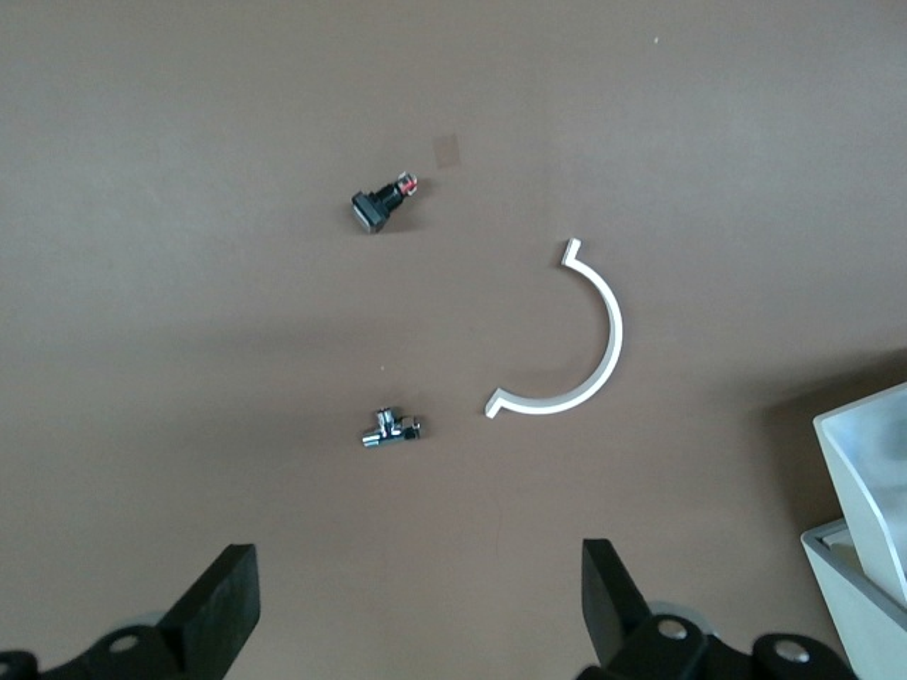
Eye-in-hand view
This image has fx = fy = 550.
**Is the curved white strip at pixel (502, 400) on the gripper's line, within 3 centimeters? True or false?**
False.

